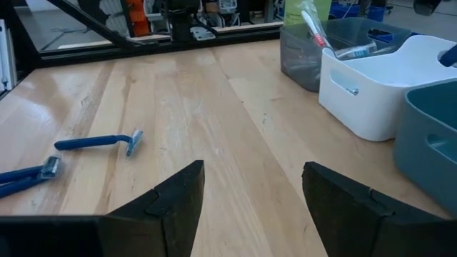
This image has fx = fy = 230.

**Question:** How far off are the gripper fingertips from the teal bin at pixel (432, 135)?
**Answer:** 19.1 centimeters, roughly.

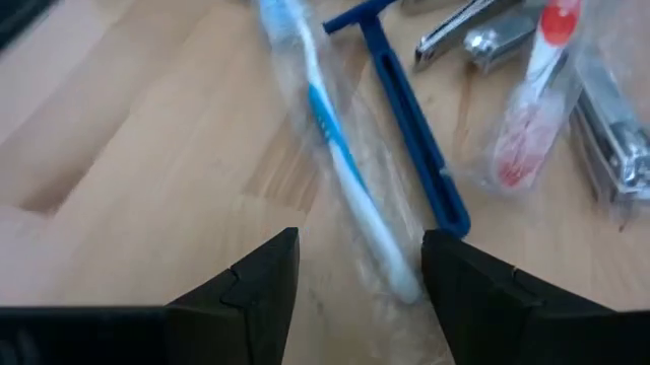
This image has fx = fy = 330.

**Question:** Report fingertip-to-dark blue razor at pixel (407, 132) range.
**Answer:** Distance is 4.6 centimeters.

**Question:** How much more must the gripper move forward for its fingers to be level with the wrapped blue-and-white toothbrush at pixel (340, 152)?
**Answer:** It's 2.4 centimeters.

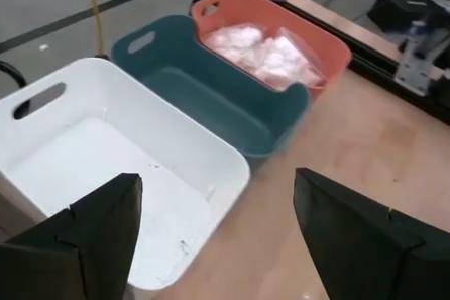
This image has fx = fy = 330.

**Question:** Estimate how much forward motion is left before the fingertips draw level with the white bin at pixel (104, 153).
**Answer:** 21.8 centimeters in the pointing direction.

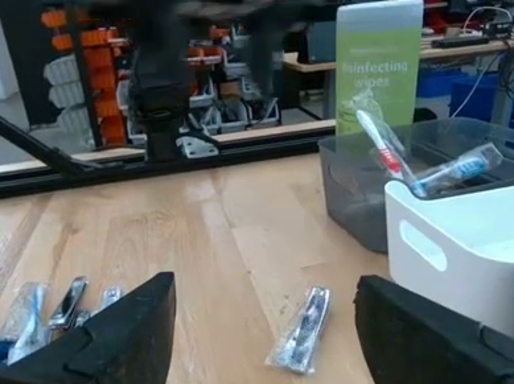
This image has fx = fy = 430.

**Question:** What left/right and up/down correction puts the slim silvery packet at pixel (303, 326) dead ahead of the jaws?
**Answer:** 5.1 centimeters to the right and 13.7 centimeters down should do it.

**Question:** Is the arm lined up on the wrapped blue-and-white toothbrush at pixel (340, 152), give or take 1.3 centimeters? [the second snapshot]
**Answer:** Nope.

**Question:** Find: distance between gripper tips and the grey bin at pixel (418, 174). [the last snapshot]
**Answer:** 37.3 centimeters from the fingertips.

